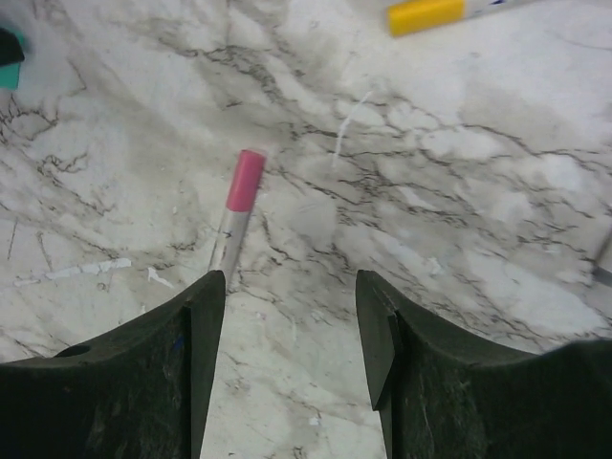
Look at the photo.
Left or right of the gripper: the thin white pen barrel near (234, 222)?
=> left
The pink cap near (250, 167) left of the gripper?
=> yes
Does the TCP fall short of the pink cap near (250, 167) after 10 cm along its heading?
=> no
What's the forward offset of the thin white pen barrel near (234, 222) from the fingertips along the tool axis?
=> 5.0 cm
